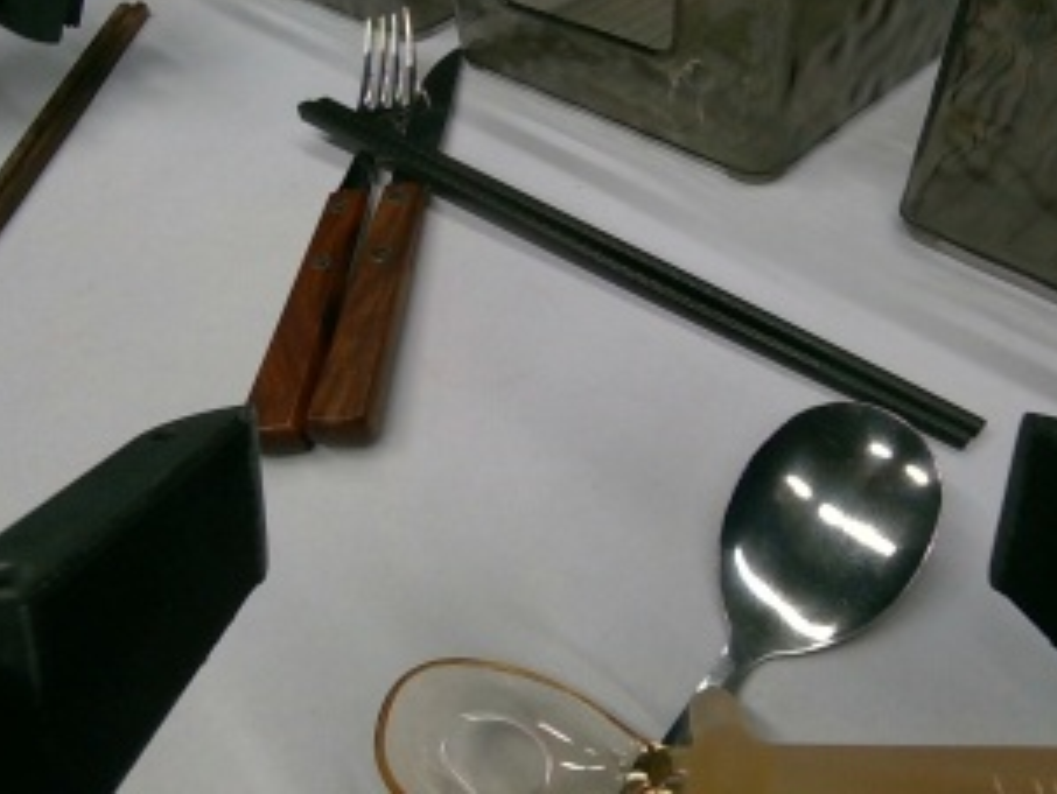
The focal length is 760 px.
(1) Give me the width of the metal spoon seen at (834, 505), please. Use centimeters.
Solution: Around 3.5 cm across.
